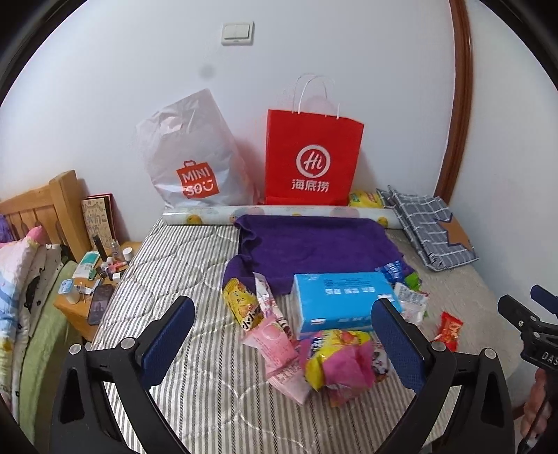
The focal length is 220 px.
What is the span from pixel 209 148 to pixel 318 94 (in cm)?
35.3

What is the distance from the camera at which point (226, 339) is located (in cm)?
27.3

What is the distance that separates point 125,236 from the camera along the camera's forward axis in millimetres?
693

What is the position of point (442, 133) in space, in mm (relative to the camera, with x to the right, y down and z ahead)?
(600, -394, 575)

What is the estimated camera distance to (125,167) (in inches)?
21.66

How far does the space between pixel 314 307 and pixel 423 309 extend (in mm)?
212

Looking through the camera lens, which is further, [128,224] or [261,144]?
[128,224]

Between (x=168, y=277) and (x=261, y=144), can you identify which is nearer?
(x=168, y=277)

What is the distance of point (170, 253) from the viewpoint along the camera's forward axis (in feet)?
1.348

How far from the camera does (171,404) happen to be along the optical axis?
0.578 ft

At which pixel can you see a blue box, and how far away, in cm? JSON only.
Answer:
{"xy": [344, 300], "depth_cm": 27.6}

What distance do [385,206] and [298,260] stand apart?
14.90 inches

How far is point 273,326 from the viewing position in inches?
10.28

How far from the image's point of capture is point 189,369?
223 millimetres

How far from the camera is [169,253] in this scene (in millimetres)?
409

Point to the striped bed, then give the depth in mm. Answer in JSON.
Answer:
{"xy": [181, 265], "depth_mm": 385}

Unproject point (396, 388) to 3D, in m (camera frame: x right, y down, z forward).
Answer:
(0.157, 0.208, 0.212)

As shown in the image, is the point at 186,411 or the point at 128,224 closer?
the point at 186,411

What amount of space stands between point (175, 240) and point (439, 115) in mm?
941
